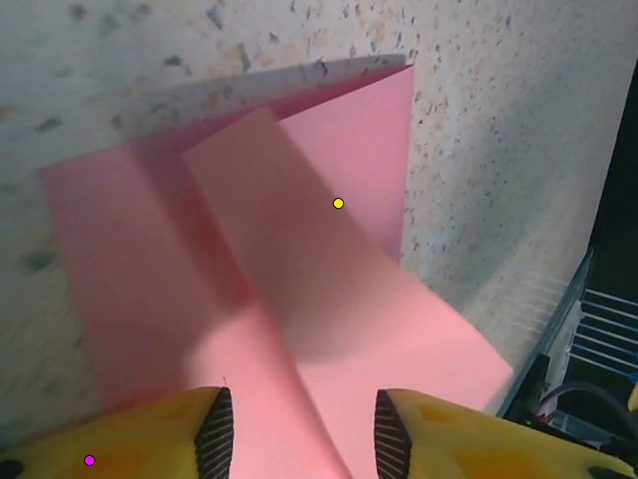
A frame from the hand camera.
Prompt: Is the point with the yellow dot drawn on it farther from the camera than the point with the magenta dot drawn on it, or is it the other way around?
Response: the point with the yellow dot drawn on it

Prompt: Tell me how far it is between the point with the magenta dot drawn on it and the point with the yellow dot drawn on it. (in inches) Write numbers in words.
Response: three inches

